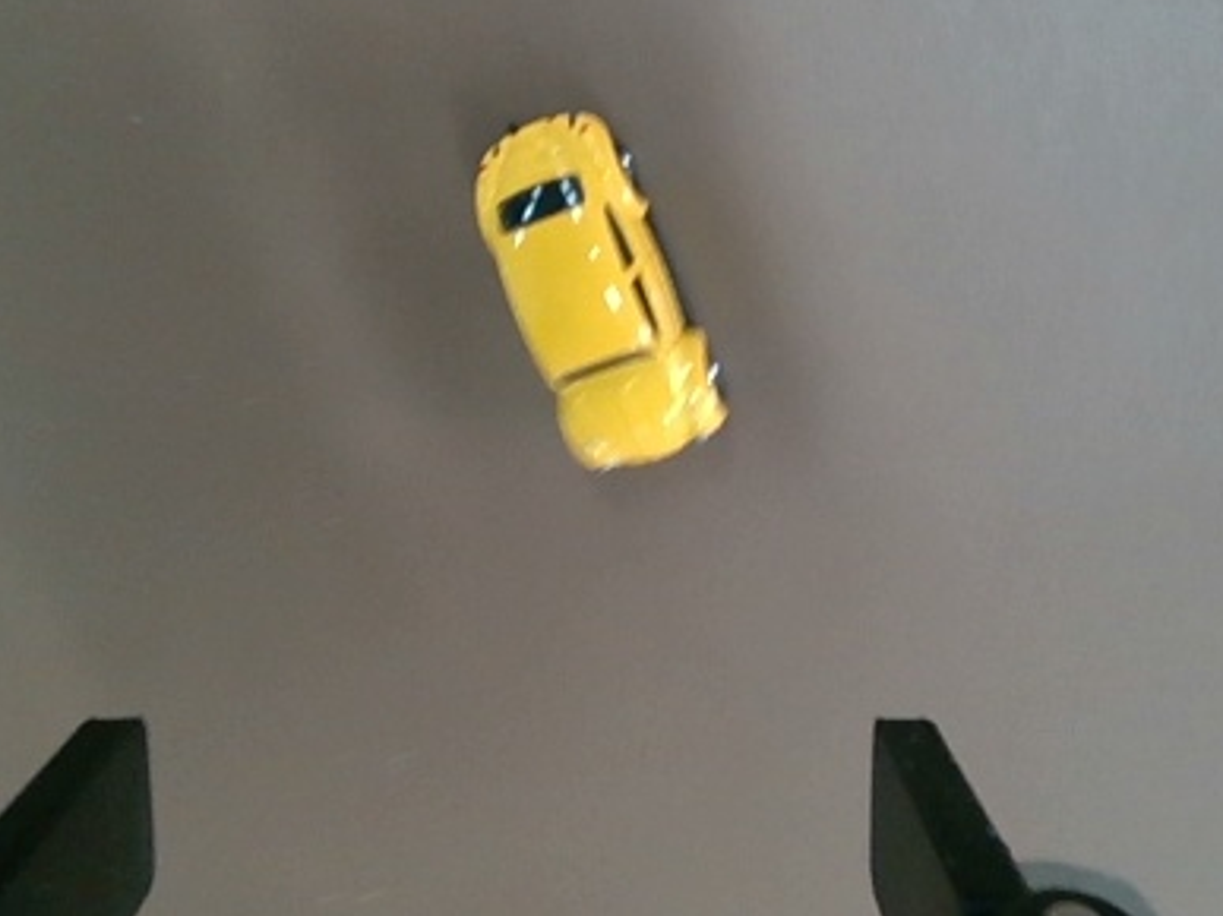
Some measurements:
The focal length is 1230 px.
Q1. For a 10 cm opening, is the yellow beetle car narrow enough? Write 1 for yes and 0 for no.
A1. 1

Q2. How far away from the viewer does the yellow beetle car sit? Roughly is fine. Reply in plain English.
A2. Somewhere near 34 cm.

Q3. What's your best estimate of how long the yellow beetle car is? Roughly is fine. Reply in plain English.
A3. 11 cm or so.

